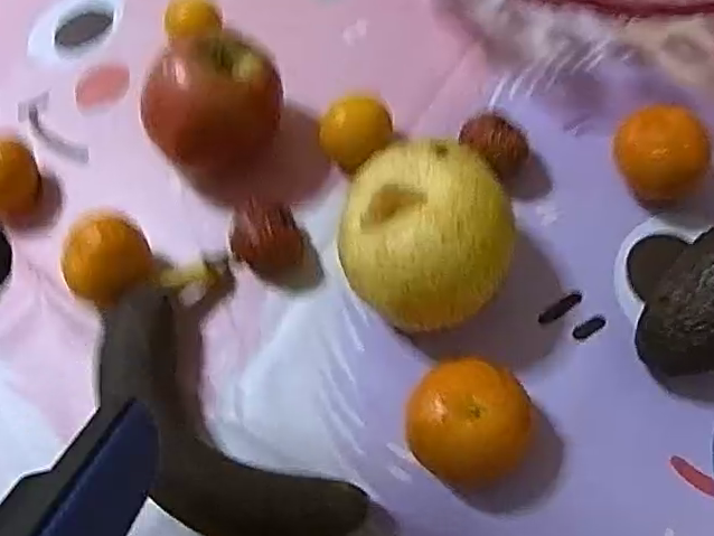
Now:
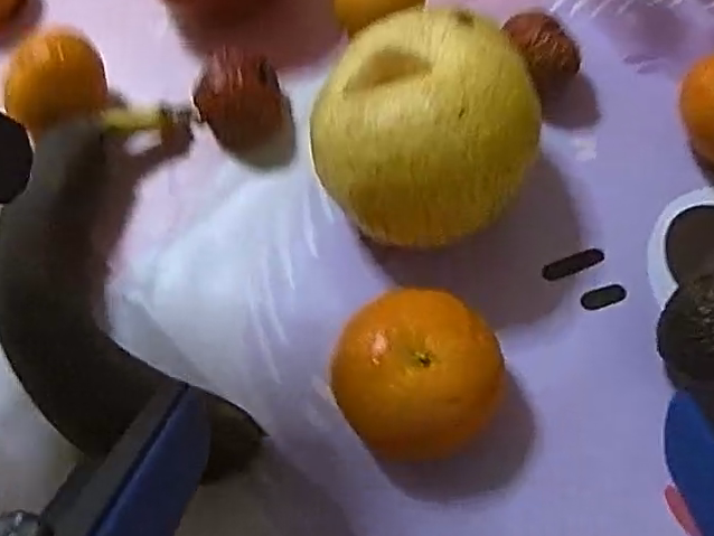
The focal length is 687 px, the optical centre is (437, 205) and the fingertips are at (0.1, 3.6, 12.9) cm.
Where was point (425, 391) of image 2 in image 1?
[481, 434]
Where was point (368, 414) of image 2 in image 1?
[444, 462]
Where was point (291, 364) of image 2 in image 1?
[369, 438]
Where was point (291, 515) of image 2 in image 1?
out of view
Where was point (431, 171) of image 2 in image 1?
[447, 278]
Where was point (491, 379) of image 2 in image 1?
[524, 411]
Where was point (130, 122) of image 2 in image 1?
[181, 279]
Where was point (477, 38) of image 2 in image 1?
[454, 165]
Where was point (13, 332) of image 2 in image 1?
[144, 471]
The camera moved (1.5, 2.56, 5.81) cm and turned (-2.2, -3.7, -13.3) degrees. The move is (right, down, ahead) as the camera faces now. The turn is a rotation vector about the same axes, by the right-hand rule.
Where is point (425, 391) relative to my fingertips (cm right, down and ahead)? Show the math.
Match in image 1: (481, 434)
Lens distortion: small
With the camera's turn undone = (481, 434) rotated by (2.2, 3.7, 13.3) degrees = (474, 415)
Shift in x = 474 - 425 = 49 px
Pixels from centre = 474 - 437 = 37 px
Depth = (focal length · move right - pixels from centre · move ahead) / shift = (687 · 1.5 - 37 · 5.81) / 49 = (1030.5 - 214.97) / 49 = 815.53 / 49 = 16.6 cm
Right of the camera = (x - centre x) · depth / focal length = (425 - 437) · 16.6 / 687 = -0.3 cm
Down from the camera = (y - centre y) · depth / focal length = (391 - 205) · 16.6 / 687 = 4.5 cm
From the fingertips = (right, down, depth) - fingertips = (-0.3, 4.5, 16.6) - (0.1, 3.6, 12.9) = (-0.4, 0.9, 3.7) cm
Between the fingers? no
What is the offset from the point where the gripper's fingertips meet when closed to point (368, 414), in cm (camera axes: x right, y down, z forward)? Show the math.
Match in image 1: (444, 462)
Lens distortion: small
With the camera's turn undone = (444, 462) rotated by (2.2, 3.7, 13.3) degrees = (432, 432)
Shift in x = 432 - 368 = 64 px
Pixels from centre = 432 - 437 = -5 px
Depth = (focal length · move right - pixels from centre · move ahead) / shift = (687 · 1.5 - (-5) · 5.81) / 64 = (1030.5 - (-29.05)) / 64 = 1059.55 / 64 = 16.6 cm
Right of the camera ≈ -1.7 cm
Down from the camera ≈ 5.2 cm
From the fingertips = (right, down, depth) - fingertips = (-1.7, 5.2, 16.6) - (0.1, 3.6, 12.9) = (-1.8, 1.6, 3.7) cm
Between the fingers? no
